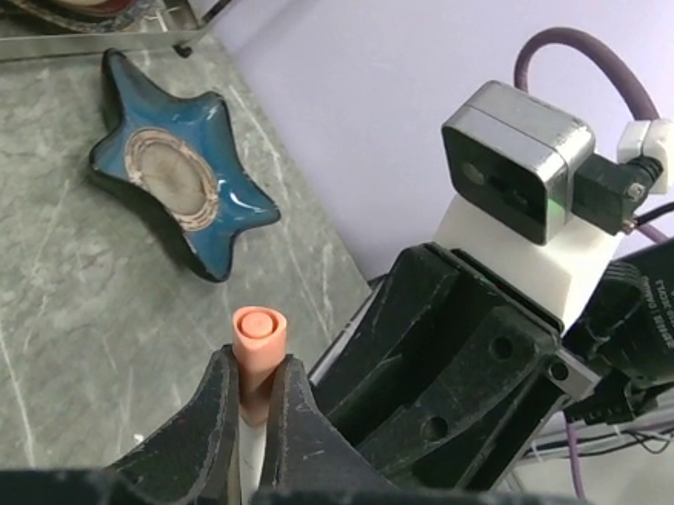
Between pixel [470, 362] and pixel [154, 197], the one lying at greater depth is pixel [154, 197].
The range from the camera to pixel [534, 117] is 188 mm.
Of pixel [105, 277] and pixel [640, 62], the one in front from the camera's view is pixel [105, 277].
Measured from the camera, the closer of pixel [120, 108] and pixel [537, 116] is pixel [537, 116].
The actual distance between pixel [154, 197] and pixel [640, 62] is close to 510 mm.
